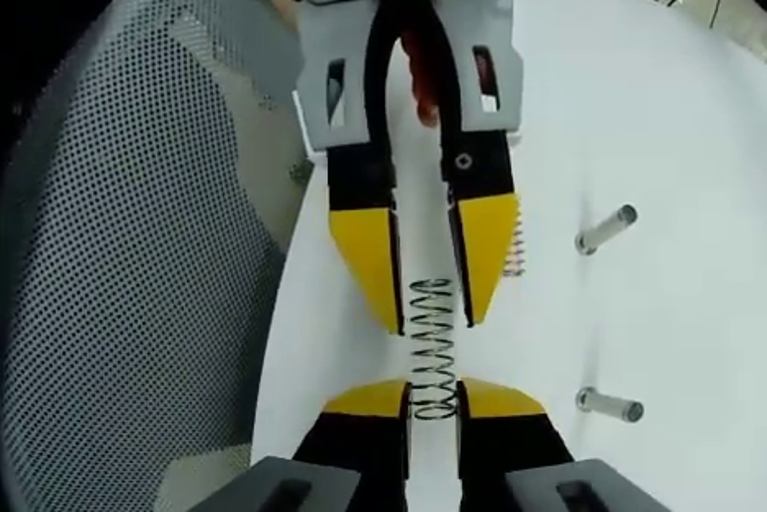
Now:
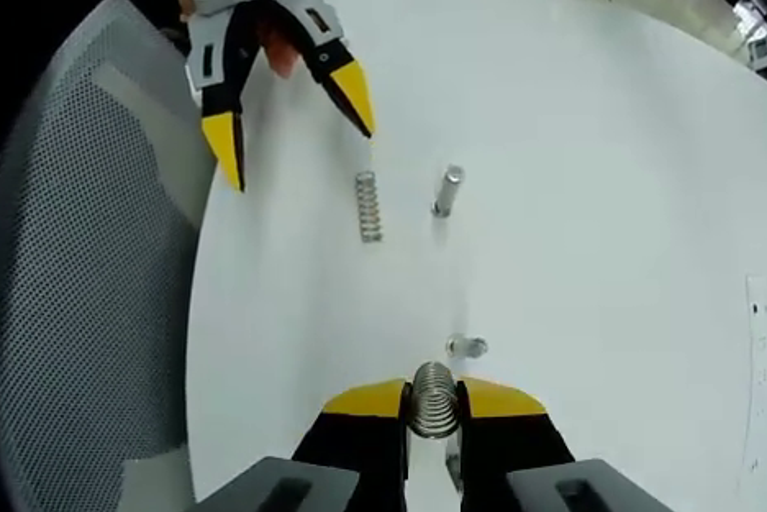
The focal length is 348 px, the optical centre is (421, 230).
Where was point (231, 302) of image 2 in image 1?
[330, 332]
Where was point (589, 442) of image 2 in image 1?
[679, 492]
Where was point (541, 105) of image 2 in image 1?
[671, 138]
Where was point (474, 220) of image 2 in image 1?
[614, 260]
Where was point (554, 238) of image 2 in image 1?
[683, 286]
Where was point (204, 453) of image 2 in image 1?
hidden
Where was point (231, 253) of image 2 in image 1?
[333, 272]
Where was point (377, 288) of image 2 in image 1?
[512, 330]
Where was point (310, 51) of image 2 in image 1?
moved
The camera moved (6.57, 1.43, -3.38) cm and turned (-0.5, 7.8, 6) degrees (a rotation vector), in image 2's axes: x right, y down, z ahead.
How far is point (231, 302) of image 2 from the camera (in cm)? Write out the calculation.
Same point in image 1: (330, 332)
Lens distortion: too large to triangulate
Depth ≈ 23.1 cm
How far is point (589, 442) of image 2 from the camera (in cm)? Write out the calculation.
Same point in image 1: (679, 492)
Lens distortion: too large to triangulate
Depth ≈ 21.6 cm
